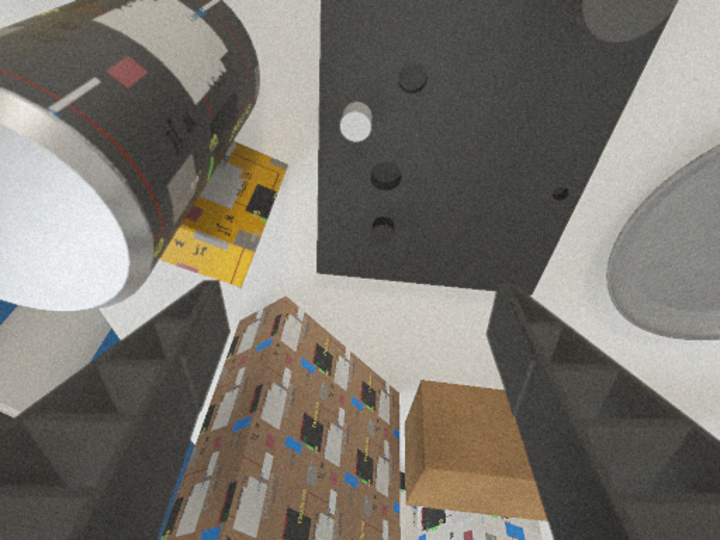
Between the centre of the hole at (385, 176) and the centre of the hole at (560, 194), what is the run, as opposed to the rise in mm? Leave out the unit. 83
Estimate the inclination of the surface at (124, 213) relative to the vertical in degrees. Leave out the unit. 45
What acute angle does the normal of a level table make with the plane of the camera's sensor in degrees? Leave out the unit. 48
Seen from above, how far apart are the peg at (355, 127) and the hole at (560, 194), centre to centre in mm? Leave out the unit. 102
